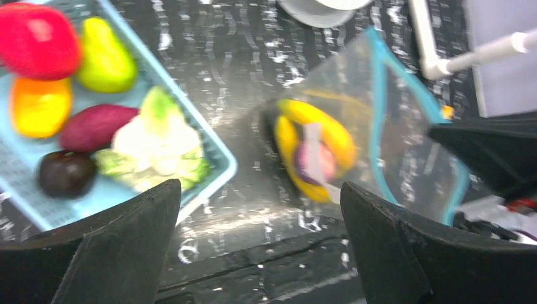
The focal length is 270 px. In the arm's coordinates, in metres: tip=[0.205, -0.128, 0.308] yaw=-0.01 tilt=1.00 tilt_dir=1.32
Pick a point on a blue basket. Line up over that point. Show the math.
Blue basket: pixel (50, 213)
Going straight down, the gripper lands at: (199, 179)
Error right in the picture: about -0.171 m
Error up in the picture: about -0.040 m
Picture right, in the arm's axes = (cos(yaw), sin(yaw)) = (cos(-0.01), sin(-0.01)) = (1.000, -0.010)
Picture up, in the arm's axes = (-sin(yaw), cos(yaw)) = (0.010, 1.000)
Move = error right * picture right + error up * picture up = -0.171 * (1.000, -0.010) + (-0.040) * (0.010, 1.000) = (-0.171, -0.038) m
New position = tip + move = (0.205, -0.128) + (-0.171, -0.038) = (0.034, -0.166) m
Length of the move = sqrt((-0.171)^2 + (-0.038)^2) = 0.175 m
Lined up to begin with (within 0.02 m)? 0.175 >= 0.02, so no
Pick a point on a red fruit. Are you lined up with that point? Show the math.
Red fruit: pixel (40, 45)
Going straight down, the gripper lands at: (199, 179)
Error right in the picture: about -0.167 m
Error up in the picture: about 0.133 m
Picture right, in the arm's axes = (cos(yaw), sin(yaw)) = (cos(-0.01), sin(-0.01)) = (1.000, -0.010)
Picture up, in the arm's axes = (-sin(yaw), cos(yaw)) = (0.010, 1.000)
Move = error right * picture right + error up * picture up = -0.167 * (1.000, -0.010) + 0.133 * (0.010, 1.000) = (-0.166, 0.135) m
New position = tip + move = (0.205, -0.128) + (-0.166, 0.135) = (0.039, 0.007) m
Length of the move = sqrt((-0.166)^2 + 0.135^2) = 0.214 m
Lined up (within 0.02 m)? 0.214 >= 0.02, so no
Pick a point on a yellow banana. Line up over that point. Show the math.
Yellow banana: pixel (285, 135)
Going straight down, the gripper lands at: (199, 179)
Error right in the picture: about 0.132 m
Error up in the picture: about 0.069 m
Picture right, in the arm's axes = (cos(yaw), sin(yaw)) = (cos(-0.01), sin(-0.01)) = (1.000, -0.010)
Picture up, in the arm's axes = (-sin(yaw), cos(yaw)) = (0.010, 1.000)
Move = error right * picture right + error up * picture up = 0.132 * (1.000, -0.010) + 0.069 * (0.010, 1.000) = (0.133, 0.068) m
New position = tip + move = (0.205, -0.128) + (0.133, 0.068) = (0.338, -0.060) m
Length of the move = sqrt(0.133^2 + 0.068^2) = 0.149 m
Lined up to begin with (within 0.02 m)? 0.149 >= 0.02, so no
